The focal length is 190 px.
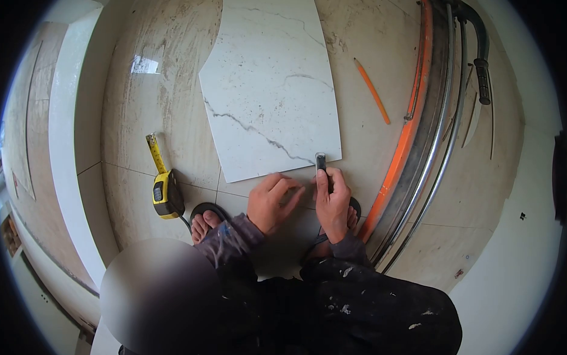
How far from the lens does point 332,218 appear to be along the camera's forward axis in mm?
341

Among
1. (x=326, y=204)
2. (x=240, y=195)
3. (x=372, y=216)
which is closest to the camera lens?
(x=326, y=204)

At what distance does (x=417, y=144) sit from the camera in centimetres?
38.1

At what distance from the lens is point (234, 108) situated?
0.317 meters

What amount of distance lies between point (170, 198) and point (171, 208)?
2.1cm

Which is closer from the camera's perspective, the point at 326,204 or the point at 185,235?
the point at 326,204

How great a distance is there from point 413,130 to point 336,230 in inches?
12.13

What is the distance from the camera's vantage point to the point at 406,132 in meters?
0.379

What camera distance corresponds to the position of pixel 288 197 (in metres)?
0.360

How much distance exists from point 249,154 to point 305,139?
0.111 meters

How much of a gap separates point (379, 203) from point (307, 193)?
208 millimetres

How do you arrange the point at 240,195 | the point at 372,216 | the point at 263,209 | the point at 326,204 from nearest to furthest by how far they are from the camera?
the point at 263,209
the point at 326,204
the point at 240,195
the point at 372,216

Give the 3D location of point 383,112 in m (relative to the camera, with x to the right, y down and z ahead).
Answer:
(0.230, -0.149, 0.366)

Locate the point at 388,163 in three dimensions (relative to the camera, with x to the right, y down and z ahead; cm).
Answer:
(27.0, -3.6, 42.5)

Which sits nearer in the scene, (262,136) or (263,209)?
(263,209)

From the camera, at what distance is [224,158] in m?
0.357

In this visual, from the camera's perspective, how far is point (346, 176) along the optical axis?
417 mm

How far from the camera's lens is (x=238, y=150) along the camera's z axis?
352 millimetres

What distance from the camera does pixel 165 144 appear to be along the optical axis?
0.328m

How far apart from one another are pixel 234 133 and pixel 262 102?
77 mm

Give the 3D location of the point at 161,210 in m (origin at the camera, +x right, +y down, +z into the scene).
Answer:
(-0.235, 0.064, 0.300)

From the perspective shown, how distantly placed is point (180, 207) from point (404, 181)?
0.545 meters

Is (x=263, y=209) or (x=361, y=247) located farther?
(x=361, y=247)
